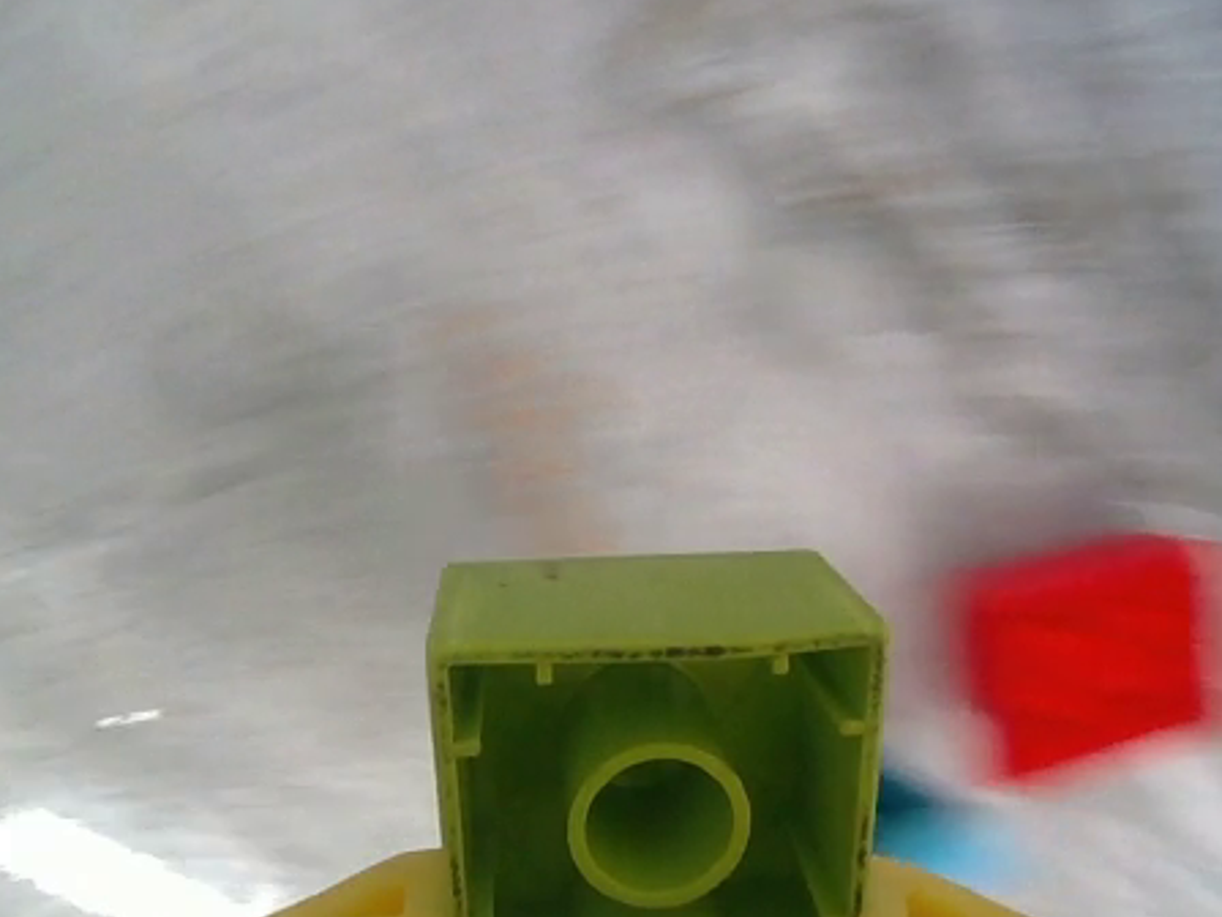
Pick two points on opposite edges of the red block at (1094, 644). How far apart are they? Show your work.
Real size ~ 3.3 cm
Opposite edges: (1072, 549), (1119, 746)
Apparent size = sqrt((1119 - 1072)**2 + (746 - 549)**2) = 203 px
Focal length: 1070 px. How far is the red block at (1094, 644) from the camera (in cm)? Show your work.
Distance from the camera = focal length * real size / apparent size = 1070 * 3.3 / 203 = 17.4 cm
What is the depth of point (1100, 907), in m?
0.208
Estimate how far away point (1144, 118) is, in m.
0.189
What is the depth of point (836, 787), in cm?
6.7
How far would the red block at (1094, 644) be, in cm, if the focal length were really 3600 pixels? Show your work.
Distance from the camera = focal length * real size / apparent size = 3600 * 3.3 / 203 = 58.5 cm
